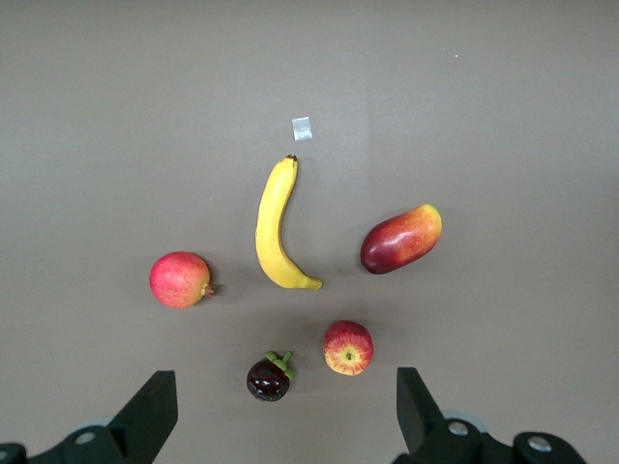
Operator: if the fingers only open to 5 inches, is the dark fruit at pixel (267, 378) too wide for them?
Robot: No.
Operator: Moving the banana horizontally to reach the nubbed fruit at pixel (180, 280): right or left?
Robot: left
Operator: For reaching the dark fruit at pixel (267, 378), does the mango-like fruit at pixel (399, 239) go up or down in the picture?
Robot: down
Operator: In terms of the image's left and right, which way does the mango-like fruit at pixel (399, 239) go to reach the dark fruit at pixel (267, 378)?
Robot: left
